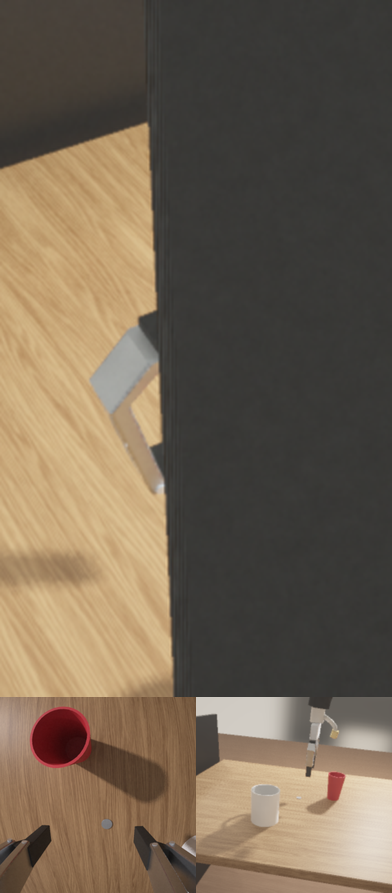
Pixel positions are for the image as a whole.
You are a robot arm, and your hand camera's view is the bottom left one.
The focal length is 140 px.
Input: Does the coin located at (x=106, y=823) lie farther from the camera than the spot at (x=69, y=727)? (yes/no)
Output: yes
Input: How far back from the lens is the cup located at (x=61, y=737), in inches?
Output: around 8.1 in
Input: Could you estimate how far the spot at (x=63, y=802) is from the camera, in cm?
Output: around 25.9 cm
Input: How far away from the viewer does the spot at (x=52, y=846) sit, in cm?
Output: around 27.7 cm
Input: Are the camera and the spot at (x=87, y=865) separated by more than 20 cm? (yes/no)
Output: yes
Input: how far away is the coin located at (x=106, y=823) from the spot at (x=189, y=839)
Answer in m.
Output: around 0.182 m
